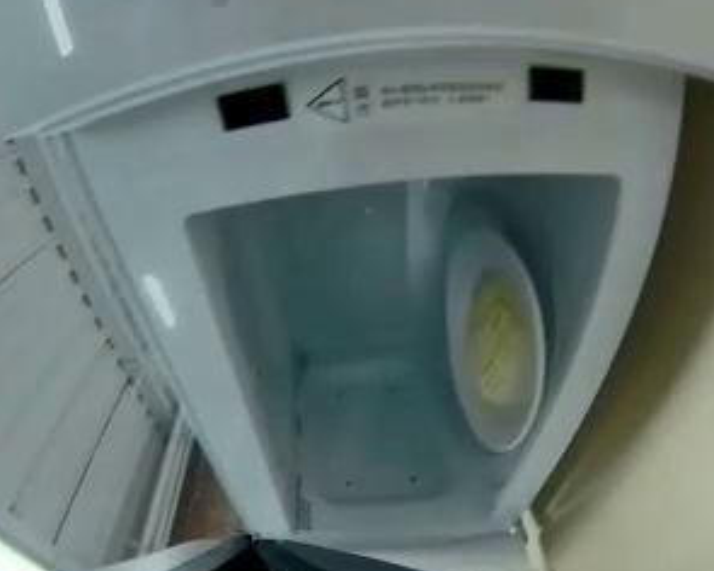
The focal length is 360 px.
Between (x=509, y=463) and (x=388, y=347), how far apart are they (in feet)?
0.790

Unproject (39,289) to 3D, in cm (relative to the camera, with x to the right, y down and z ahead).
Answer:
(-221.2, -6.5, 198.3)

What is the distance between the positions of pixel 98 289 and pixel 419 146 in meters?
3.232

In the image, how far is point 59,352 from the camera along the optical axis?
204.3cm

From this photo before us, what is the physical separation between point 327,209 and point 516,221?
211mm

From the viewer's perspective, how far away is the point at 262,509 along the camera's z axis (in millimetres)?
231

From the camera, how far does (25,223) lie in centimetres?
194.2

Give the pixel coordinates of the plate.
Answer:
(499,337)

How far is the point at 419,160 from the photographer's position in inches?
5.11

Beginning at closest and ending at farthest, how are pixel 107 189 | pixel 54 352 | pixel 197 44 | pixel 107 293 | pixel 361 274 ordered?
pixel 197 44 → pixel 107 189 → pixel 361 274 → pixel 54 352 → pixel 107 293

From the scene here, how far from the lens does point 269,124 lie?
0.375 ft

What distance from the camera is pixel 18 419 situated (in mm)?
1504

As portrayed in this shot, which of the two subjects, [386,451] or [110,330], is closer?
[386,451]

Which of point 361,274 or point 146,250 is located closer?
point 146,250

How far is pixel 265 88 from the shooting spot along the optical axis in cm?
10.9

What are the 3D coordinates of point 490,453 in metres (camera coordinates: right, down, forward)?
(0.116, 0.133, 0.288)

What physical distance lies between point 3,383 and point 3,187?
1.385 meters

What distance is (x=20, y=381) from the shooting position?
1607 mm
